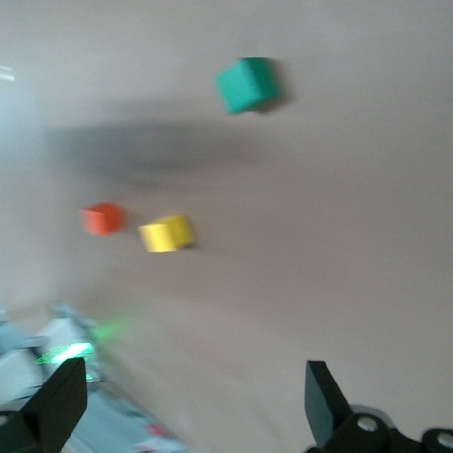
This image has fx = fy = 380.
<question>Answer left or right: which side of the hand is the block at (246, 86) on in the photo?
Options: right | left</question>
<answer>right</answer>
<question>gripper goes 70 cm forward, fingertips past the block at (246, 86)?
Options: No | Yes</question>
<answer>Yes</answer>
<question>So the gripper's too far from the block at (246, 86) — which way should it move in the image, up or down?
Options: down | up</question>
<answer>up</answer>
